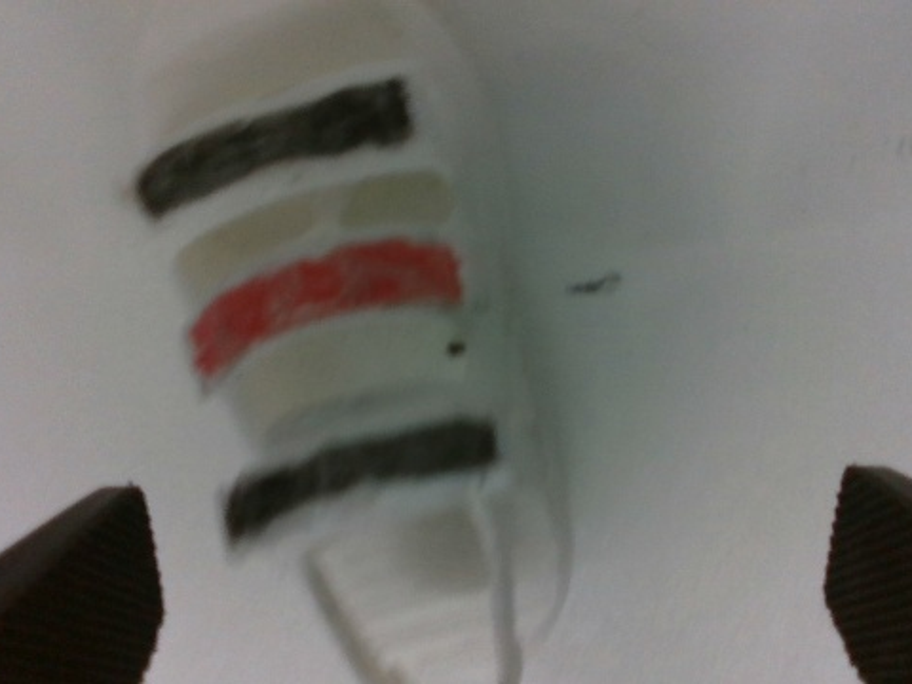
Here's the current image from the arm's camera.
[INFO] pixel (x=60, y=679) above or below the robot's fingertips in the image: below
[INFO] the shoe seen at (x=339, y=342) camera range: 14 centimetres
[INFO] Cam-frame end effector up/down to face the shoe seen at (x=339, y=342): up
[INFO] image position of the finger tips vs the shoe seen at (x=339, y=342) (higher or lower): lower
